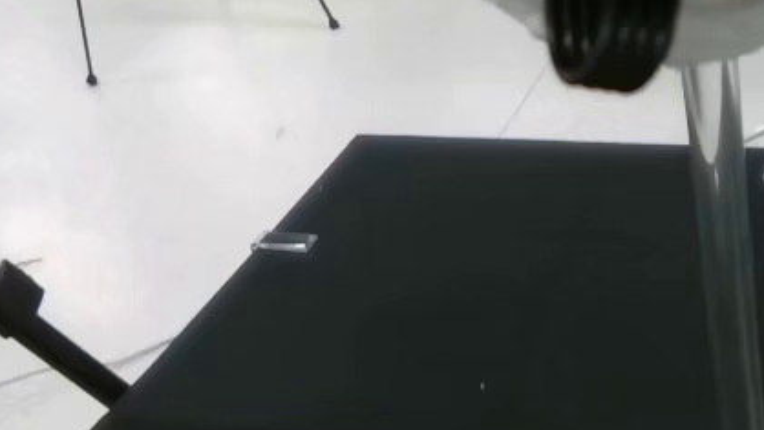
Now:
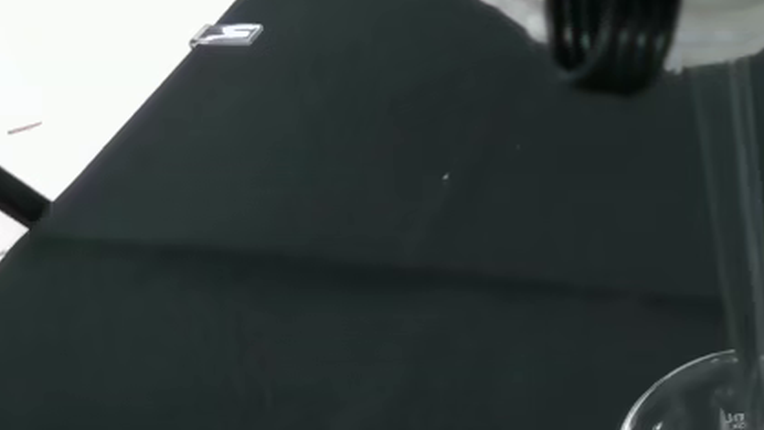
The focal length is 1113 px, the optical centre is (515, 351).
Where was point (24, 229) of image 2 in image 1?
[104, 409]
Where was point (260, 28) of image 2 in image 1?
[315, 237]
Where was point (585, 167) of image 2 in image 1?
[601, 385]
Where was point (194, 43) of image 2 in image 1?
[255, 246]
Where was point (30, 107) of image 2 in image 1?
[28, 245]
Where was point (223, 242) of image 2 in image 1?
out of view
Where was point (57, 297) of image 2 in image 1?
out of view
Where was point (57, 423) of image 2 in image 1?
out of view
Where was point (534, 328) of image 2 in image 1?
out of view
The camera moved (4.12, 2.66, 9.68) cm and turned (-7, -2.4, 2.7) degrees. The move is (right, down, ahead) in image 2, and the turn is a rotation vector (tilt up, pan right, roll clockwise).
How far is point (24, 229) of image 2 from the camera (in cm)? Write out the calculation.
Same point in image 1: (104, 409)
Lens distortion: small
Corrected for the turn = (104, 409) rotated by (7, 2.4, -2.7) degrees = (156, 291)
Parallax in x = 156 - 24 = 132 px
Pixels from centre = 156 - 515 = -359 px
Depth = (focal length * move right - pixels from centre * move ahead) / parallax = (1113 * 4.12 - (-359) * 9.68) / 132 = (4585.56 - (-3475.12)) / 132 = 8060.68 / 132 = 61.1 cm
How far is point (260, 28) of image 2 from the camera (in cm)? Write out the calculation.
Same point in image 1: (315, 237)
Lens distortion: small
Corrected for the turn = (315, 237) rotated by (7, 2.4, -2.7) degrees = (351, 107)
Parallax in x = 351 - 260 = 91 px
Pixels from centre = 351 - 515 = -164 px
Depth = (focal length * move right - pixels from centre * move ahead) / parallax = (1113 * 4.12 - (-164) * 9.68) / 91 = (4585.56 - (-1587.52)) / 91 = 6173.08 / 91 = 67.8 cm
